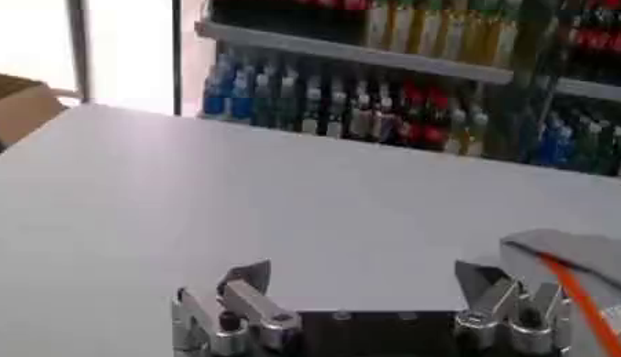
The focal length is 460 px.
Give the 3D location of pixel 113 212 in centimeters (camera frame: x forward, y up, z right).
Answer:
(38.4, -2.8, -16.1)

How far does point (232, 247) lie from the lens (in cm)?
36.5

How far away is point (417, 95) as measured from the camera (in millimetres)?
1306

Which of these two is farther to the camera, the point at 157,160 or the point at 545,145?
the point at 545,145

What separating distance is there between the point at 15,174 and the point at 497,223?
1.465 feet

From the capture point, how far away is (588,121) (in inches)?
52.33

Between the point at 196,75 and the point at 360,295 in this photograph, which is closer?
the point at 360,295

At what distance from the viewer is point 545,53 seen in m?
1.112

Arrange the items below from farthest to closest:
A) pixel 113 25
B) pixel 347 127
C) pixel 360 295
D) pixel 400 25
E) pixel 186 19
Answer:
pixel 113 25 > pixel 186 19 > pixel 347 127 > pixel 400 25 > pixel 360 295

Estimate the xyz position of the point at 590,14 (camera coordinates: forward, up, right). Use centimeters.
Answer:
(117.7, 44.9, 76.7)

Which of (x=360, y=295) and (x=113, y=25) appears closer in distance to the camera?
(x=360, y=295)

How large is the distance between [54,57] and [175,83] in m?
1.112

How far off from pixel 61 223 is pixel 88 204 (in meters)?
0.029

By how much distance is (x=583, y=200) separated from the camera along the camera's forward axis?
1.634ft

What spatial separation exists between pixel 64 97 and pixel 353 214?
203.3 centimetres

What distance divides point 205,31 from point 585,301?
3.747ft

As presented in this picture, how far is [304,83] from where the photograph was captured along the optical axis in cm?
137.9

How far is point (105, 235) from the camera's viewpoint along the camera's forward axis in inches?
14.17

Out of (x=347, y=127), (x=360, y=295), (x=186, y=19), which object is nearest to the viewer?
(x=360, y=295)

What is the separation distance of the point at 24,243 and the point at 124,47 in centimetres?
180.3

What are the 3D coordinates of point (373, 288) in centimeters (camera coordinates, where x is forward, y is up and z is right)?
(34.3, -8.3, 4.8)

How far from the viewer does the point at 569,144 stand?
1.311 m

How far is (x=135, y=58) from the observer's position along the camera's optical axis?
6.438ft
